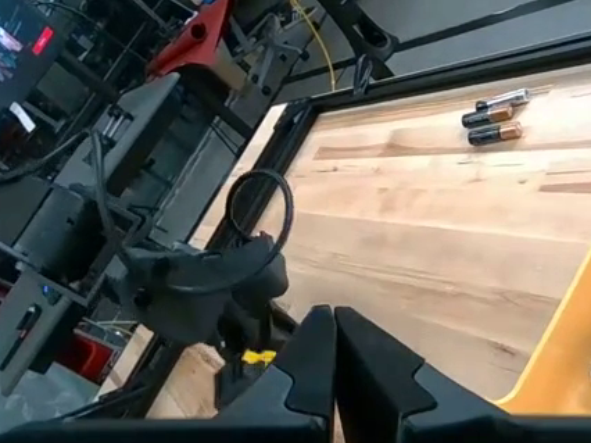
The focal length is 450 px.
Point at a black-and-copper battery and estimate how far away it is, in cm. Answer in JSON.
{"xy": [489, 135], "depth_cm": 43.9}
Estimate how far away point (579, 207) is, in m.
0.35
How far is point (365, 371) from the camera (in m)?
0.07
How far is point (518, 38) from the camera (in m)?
1.82
